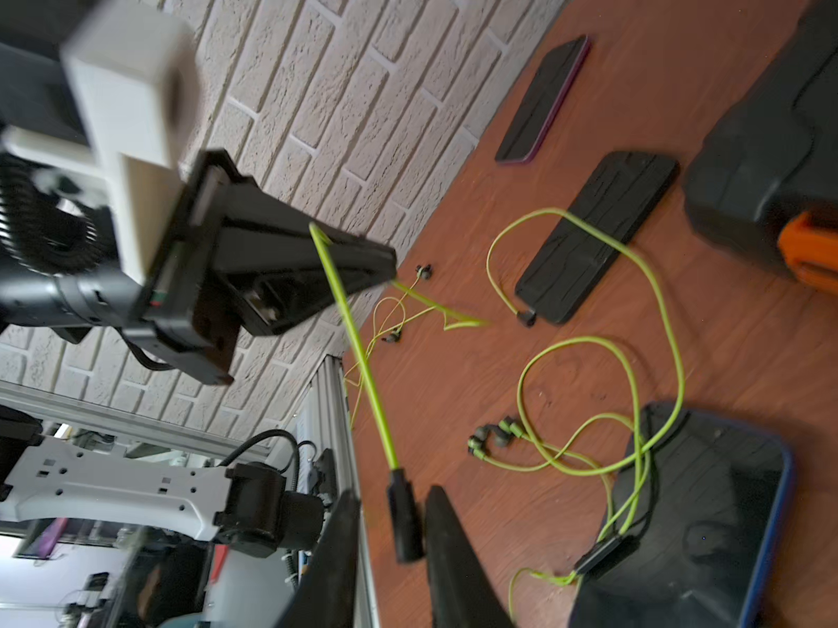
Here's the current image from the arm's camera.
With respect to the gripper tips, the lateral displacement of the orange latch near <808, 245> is 0.17 m to the right.
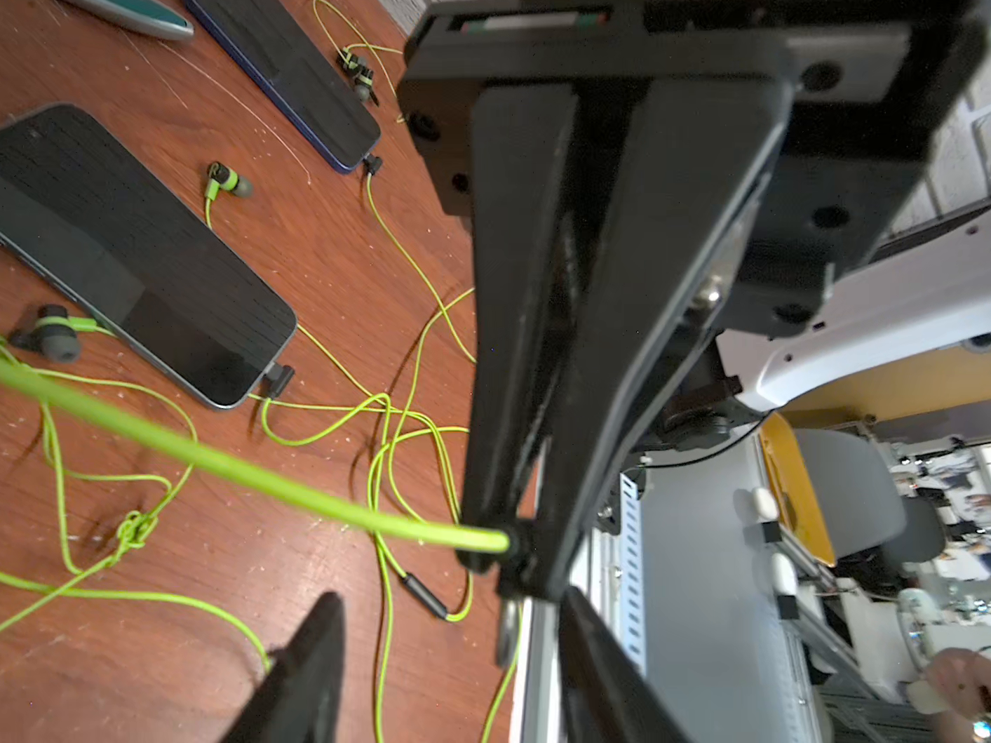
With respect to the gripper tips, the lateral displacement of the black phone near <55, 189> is 0.18 m to the left.
